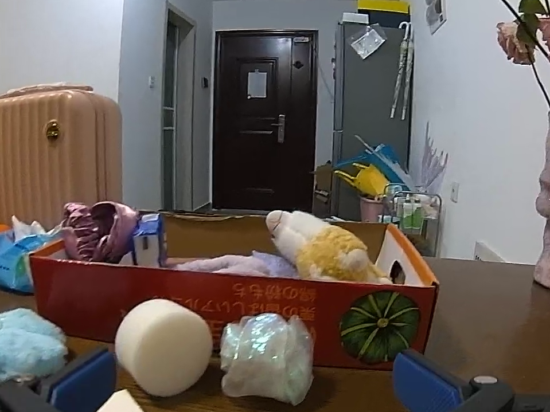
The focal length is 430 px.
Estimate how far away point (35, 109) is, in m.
0.527
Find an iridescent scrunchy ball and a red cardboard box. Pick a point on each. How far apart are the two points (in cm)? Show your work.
Iridescent scrunchy ball: pixel (269, 358), depth ≈ 25.3 cm
Red cardboard box: pixel (197, 295), depth ≈ 31.1 cm
Difference in the image plane ≈ 6.0 cm
Depth difference = 31.1 − 25.3 = 5.8 cm
Total distance = √(difference in the image plane² + depth difference²) = √(6.0² + 5.8²) = 8.3 cm
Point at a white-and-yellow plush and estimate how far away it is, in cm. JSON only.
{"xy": [326, 254], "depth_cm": 35.3}
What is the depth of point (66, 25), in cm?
257.0
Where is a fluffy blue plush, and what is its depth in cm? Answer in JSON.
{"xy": [10, 344], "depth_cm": 25.3}
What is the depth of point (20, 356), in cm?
24.9
